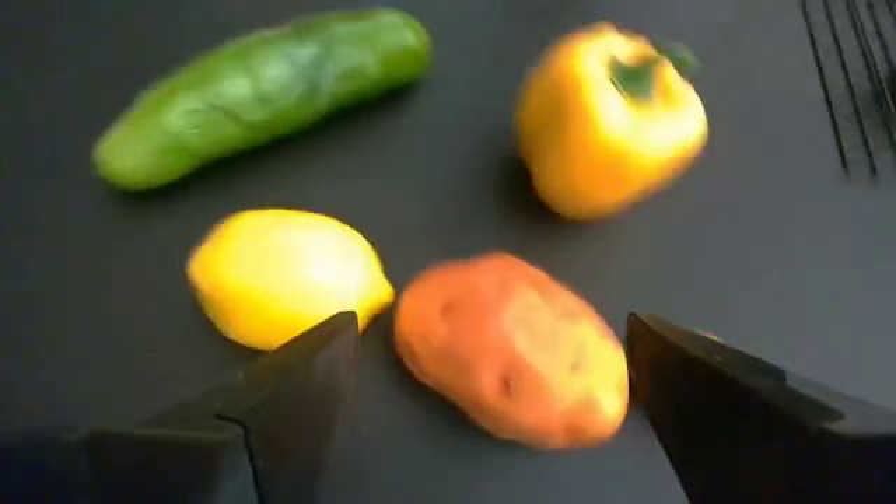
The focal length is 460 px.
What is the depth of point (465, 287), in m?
0.158
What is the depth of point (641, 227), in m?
0.253
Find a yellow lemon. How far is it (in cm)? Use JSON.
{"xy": [287, 275], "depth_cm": 15.0}
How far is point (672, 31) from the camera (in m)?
0.329
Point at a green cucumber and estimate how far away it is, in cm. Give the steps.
Location: (259, 80)
Opposite edges: (91, 154), (422, 24)
Span in the image = sqrt((422 - 91)**2 + (154 - 24)**2) = 356 px
Actual span ~ 15.6 cm
Distance from the camera = focal length * actual span / span in the image = 460 * 15.6 / 356 = 20.2 cm
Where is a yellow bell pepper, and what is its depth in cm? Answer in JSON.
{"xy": [611, 118], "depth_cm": 17.5}
